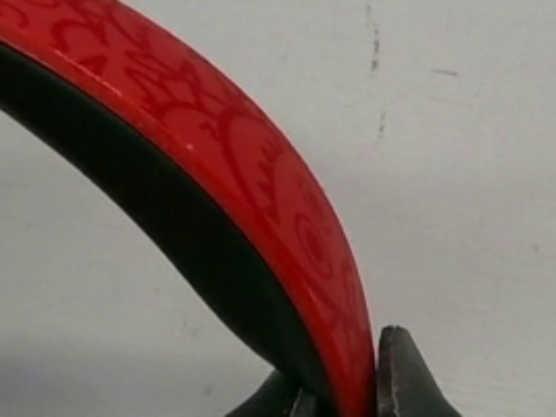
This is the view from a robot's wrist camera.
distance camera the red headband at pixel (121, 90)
0.098m
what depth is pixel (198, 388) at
0.308m
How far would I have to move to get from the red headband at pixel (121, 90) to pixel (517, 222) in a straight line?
0.257m
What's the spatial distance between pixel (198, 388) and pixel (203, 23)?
0.159m
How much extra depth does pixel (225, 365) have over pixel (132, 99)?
0.213m
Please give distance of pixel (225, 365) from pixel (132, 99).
0.225m
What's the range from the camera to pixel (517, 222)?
0.326m
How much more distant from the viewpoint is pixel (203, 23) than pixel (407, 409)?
0.260m
